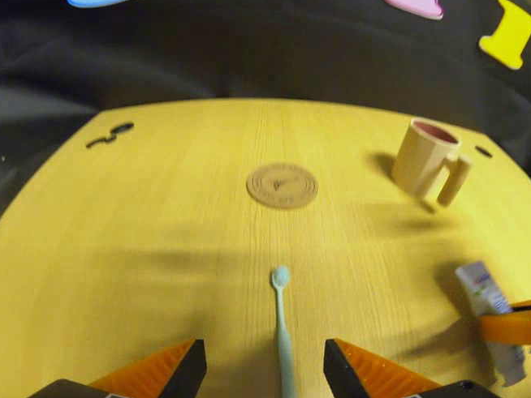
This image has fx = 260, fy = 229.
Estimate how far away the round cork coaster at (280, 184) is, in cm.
33.8
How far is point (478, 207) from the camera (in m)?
0.322
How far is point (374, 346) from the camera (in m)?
0.188
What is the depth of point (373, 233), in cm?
27.9
